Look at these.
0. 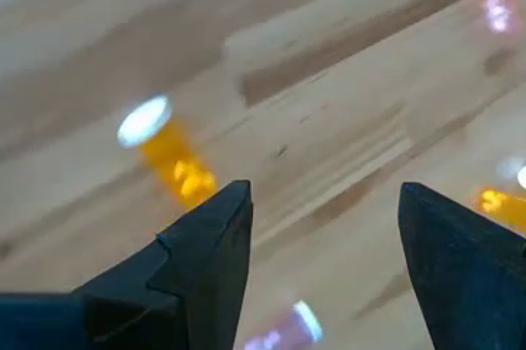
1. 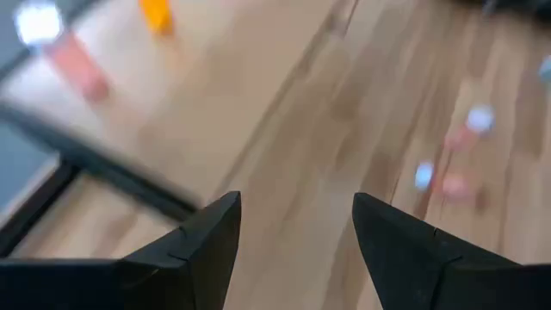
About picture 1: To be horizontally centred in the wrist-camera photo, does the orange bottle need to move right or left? right
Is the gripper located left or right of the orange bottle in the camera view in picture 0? right
